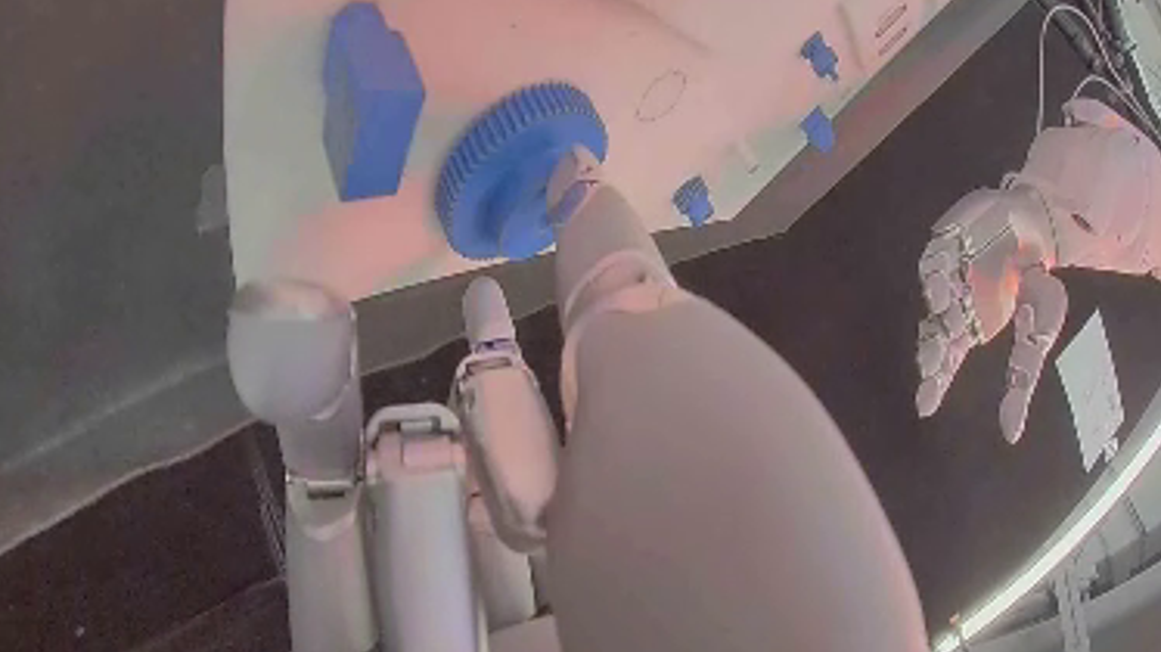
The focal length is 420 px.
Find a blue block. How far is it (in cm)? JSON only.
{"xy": [370, 91], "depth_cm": 5.5}
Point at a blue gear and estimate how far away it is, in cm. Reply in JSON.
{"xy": [519, 169], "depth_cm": 11.7}
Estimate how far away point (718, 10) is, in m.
0.126
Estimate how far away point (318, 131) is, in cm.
7.9
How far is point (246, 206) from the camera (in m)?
0.079
